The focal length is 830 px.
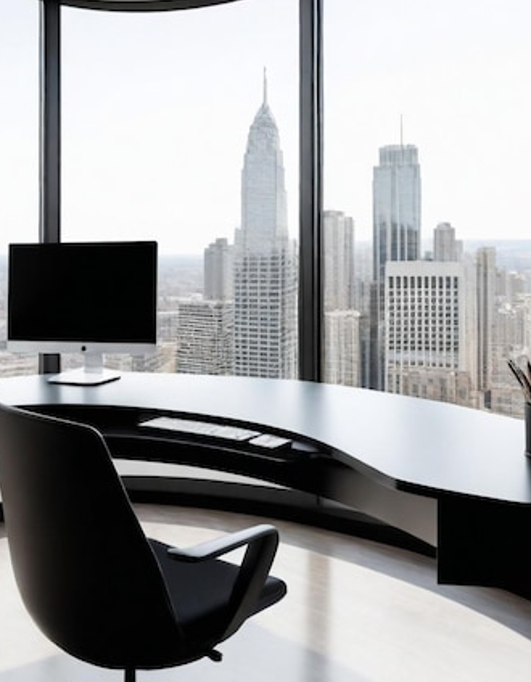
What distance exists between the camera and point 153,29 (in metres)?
4.51

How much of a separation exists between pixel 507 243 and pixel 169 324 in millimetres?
1988

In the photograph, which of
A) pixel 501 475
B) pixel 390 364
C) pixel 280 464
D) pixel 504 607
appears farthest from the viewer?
pixel 390 364

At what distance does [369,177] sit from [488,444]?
212 centimetres

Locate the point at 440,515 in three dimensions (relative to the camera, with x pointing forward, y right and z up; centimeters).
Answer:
(162, 34, -34)

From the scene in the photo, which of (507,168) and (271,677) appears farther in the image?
(507,168)

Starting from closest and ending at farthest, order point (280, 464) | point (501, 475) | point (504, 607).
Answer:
point (501, 475), point (280, 464), point (504, 607)

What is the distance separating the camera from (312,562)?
3.42m

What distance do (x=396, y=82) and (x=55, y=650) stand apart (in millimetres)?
2734

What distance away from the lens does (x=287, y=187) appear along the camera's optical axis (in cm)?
424

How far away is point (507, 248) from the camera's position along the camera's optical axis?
327cm

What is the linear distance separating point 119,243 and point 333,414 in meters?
1.22

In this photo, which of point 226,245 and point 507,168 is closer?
point 507,168

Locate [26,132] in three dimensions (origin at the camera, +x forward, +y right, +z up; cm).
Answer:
(441, -125, 109)

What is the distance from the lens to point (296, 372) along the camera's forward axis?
422 centimetres

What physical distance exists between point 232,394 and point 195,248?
5.82ft

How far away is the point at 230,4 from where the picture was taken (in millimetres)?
4375

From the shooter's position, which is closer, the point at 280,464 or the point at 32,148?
the point at 280,464

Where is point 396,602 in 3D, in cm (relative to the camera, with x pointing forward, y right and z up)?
(300, 48, -96)

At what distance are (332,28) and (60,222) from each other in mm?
1722

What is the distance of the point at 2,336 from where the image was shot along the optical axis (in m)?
4.33

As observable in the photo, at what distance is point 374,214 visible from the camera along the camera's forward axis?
152 inches

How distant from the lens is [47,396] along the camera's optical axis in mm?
2910
